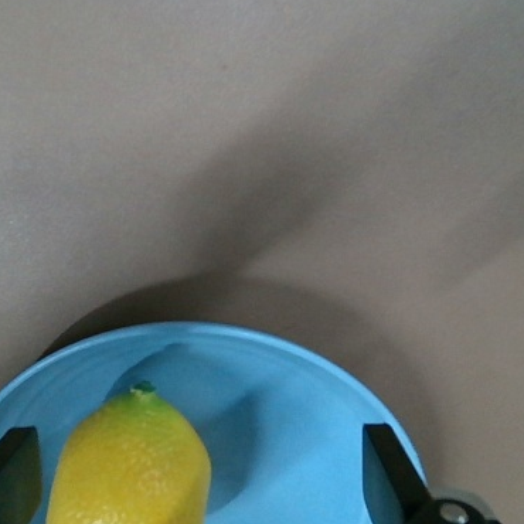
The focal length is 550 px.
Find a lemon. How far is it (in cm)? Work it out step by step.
Location: (126, 510)
Edge pixels: (55, 476), (208, 476)
Size in pixels = 208 - 55 = 153 px
Physical size ≈ 5.3 cm
Distance from the camera = focal length × physical size / size in pixels = 550 × 5.3 / 153 = 19.1 cm
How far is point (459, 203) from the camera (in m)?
0.21
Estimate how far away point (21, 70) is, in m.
0.19
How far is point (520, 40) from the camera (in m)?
0.19
